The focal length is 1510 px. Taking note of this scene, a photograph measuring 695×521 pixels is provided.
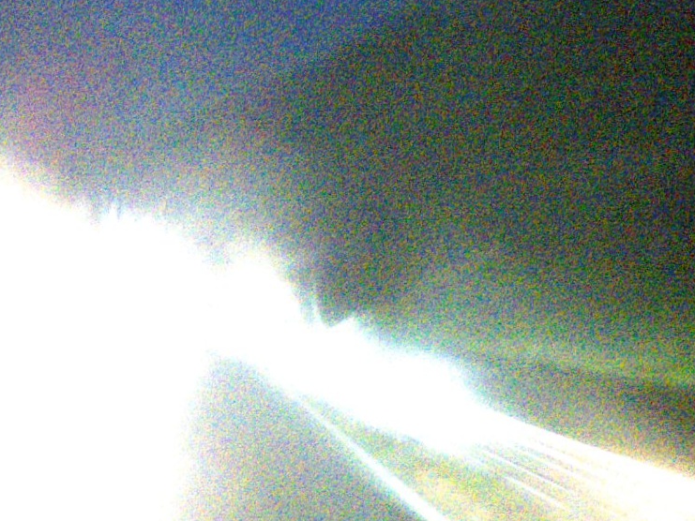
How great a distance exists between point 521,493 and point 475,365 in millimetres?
14540

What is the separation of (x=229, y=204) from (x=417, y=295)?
3961 centimetres

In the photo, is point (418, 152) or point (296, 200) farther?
point (296, 200)

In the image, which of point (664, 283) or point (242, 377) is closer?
point (664, 283)

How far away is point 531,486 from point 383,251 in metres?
37.1

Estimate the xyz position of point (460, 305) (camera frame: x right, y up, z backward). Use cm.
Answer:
(267, -102, -3610)

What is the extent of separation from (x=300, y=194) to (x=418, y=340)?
146 feet

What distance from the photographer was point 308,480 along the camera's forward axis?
45.1 feet

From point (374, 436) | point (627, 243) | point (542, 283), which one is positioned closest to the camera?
point (374, 436)

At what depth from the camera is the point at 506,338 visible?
25721 mm

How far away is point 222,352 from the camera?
78.3 metres

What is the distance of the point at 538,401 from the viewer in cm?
1933

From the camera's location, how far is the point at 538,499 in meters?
11.4

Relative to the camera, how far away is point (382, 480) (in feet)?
46.2

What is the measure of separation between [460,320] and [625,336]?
13.3m

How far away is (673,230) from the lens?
23522 millimetres

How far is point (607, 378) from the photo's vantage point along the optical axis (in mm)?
17904

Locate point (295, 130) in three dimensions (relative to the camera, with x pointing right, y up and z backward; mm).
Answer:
(-2660, 6413, -78552)

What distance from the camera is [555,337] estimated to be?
75.9ft

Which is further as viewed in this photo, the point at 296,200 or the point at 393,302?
the point at 296,200

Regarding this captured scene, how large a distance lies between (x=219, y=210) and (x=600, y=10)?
41118 millimetres

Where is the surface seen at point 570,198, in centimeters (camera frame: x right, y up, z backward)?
(441, 118, -3053)

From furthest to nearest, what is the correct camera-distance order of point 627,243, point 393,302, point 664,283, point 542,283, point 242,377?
1. point 242,377
2. point 393,302
3. point 542,283
4. point 627,243
5. point 664,283
